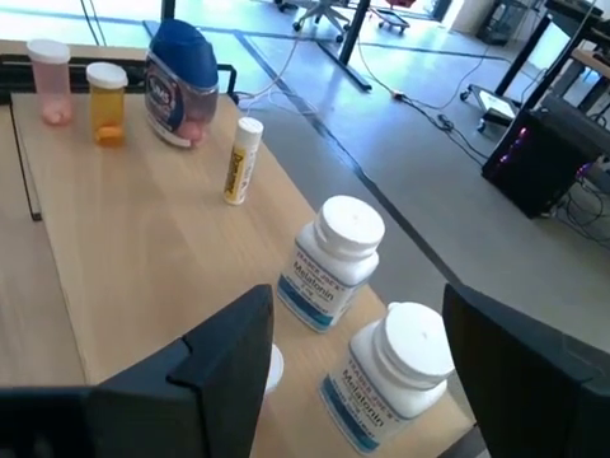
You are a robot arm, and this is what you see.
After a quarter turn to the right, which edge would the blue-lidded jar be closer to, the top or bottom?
top
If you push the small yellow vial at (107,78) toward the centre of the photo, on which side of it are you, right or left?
left
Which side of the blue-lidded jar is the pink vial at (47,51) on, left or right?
left
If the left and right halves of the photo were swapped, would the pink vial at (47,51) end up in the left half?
no
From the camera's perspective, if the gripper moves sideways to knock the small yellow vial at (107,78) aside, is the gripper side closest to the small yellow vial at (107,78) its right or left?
left
